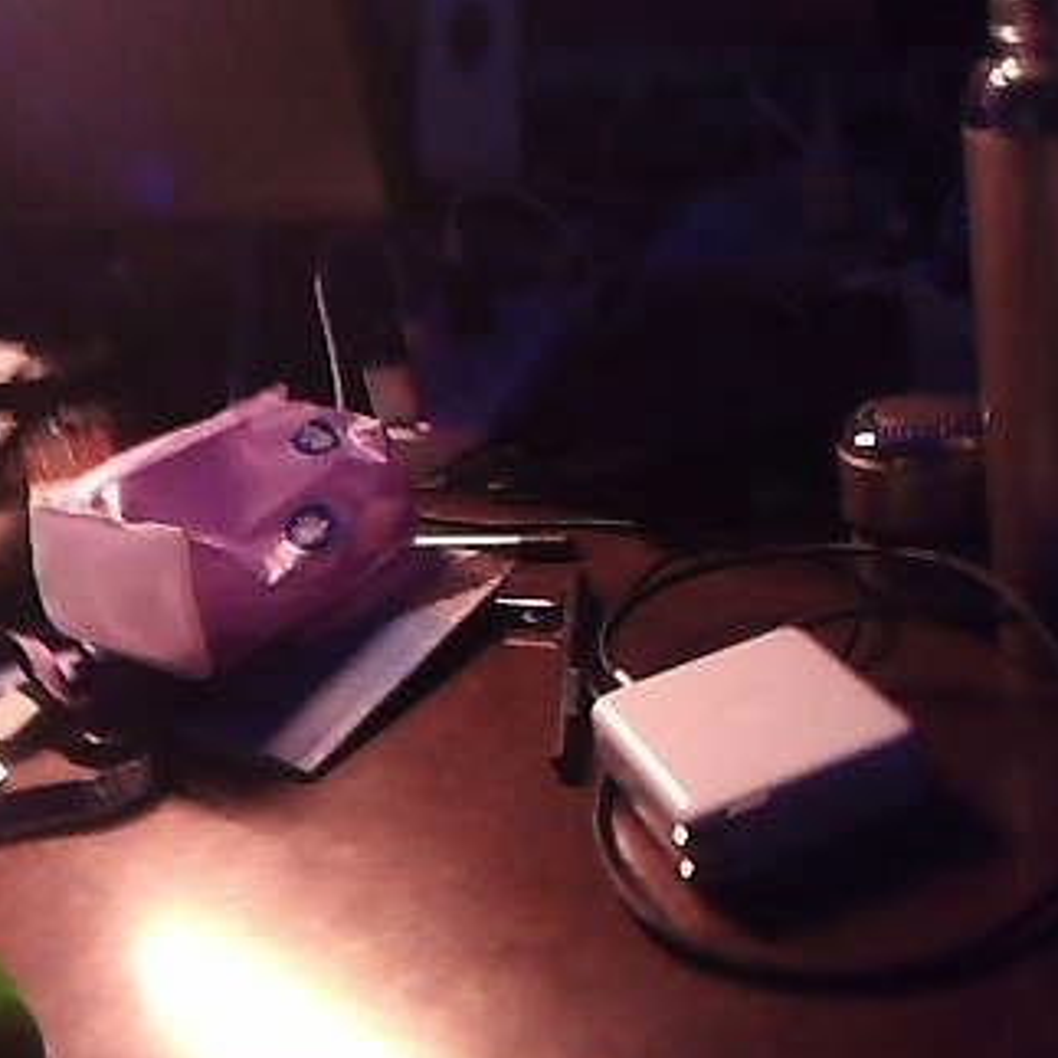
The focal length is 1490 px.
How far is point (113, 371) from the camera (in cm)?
96.8
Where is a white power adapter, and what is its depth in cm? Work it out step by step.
Pixel: (755, 751)
Edge pixels: (630, 800), (888, 703)
Span in pixels = sqrt((888 - 630)^2 + (800 - 703)^2) = 276 px
Physical span: about 8.4 cm
Depth = focal length * physical span / span in pixels = 1490 * 8.4 / 276 = 45.3 cm
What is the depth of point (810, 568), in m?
0.609
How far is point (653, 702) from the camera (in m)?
0.481
